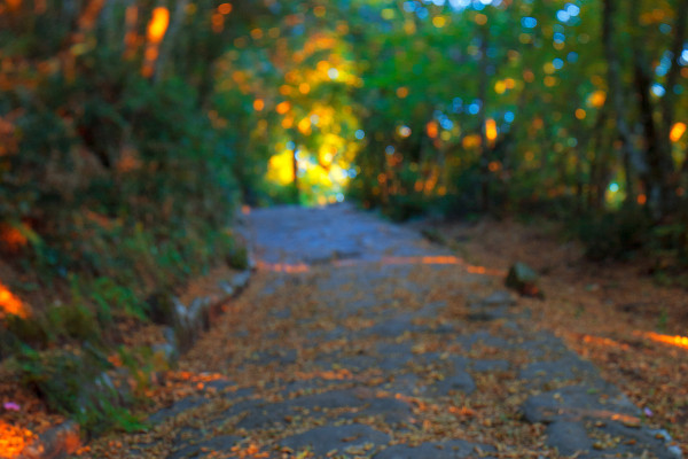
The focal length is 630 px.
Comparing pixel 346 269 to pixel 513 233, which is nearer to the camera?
pixel 346 269

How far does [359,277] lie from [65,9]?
555cm

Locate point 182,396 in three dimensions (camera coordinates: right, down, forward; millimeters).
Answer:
(-1057, 1095, 4105)

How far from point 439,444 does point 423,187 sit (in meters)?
13.9

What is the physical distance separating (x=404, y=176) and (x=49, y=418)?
45.3 feet

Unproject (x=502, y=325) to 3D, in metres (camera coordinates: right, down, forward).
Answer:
(1.39, 0.84, 5.46)

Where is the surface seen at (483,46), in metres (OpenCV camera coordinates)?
(2.70, -3.55, 12.14)

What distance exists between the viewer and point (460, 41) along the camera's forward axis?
40.0ft

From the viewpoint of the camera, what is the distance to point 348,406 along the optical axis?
11.8ft

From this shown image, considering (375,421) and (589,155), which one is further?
(589,155)

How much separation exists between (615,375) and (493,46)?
9615mm

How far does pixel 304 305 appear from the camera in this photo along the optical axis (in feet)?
22.8

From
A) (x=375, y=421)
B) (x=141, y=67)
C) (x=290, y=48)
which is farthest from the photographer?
(x=290, y=48)

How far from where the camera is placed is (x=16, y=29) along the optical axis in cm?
871

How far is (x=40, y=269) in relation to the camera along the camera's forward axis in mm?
4789

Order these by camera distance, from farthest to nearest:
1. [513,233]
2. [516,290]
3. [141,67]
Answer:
1. [513,233]
2. [141,67]
3. [516,290]

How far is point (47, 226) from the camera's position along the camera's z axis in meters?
5.24

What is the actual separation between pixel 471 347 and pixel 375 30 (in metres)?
11.5

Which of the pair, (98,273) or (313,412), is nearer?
(313,412)

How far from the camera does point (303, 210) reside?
60.6ft

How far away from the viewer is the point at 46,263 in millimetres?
4859

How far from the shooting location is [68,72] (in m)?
8.10

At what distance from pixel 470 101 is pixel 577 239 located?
17.9 feet
